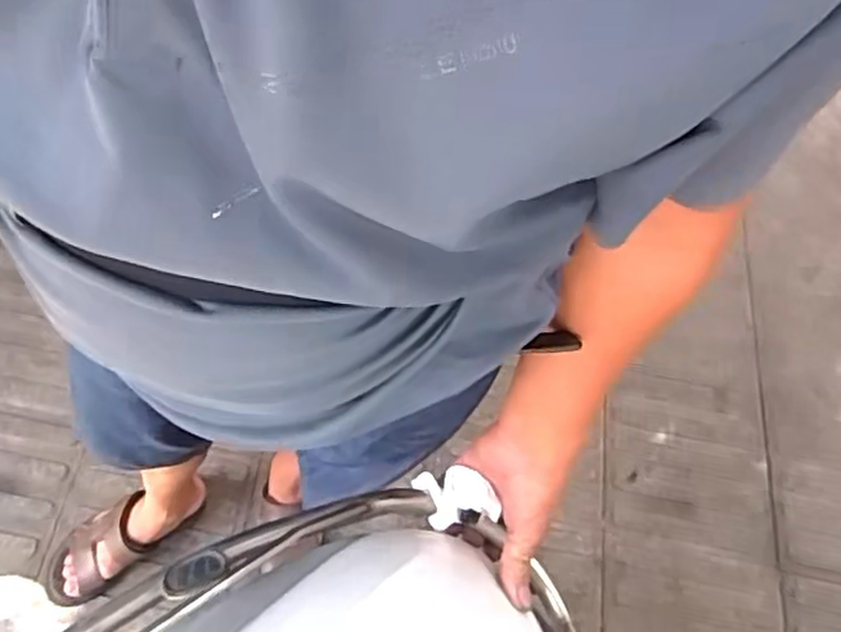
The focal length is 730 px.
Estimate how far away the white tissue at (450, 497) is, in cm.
60.8
